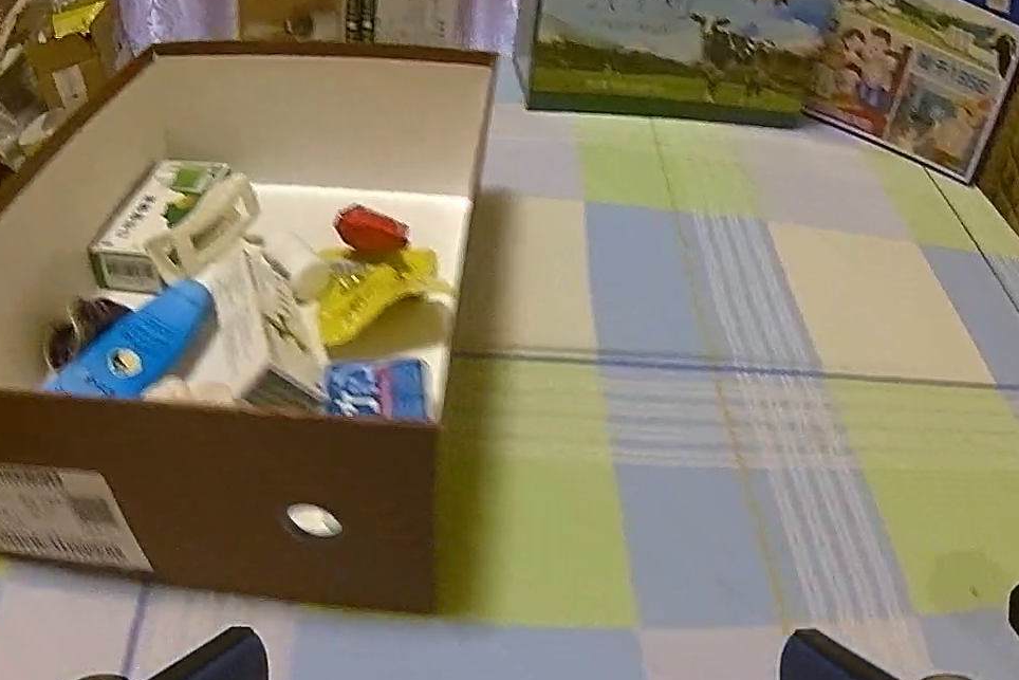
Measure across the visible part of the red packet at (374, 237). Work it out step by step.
True span: about 4.5 cm
Edges: (334, 221), (404, 249)
Span in the image = sqrt((404 - 334)^2 + (249 - 221)^2) = 75 px
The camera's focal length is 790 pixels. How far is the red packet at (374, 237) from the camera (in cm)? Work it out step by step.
Distance from the camera = focal length * true span / span in the image = 790 * 4.5 / 75 = 47.4 cm
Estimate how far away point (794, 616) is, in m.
0.331
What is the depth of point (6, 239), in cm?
31.6
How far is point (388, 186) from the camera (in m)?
0.518
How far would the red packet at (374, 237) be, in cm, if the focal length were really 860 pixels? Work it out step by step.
Distance from the camera = focal length * true span / span in the image = 860 * 4.5 / 75 = 51.6 cm
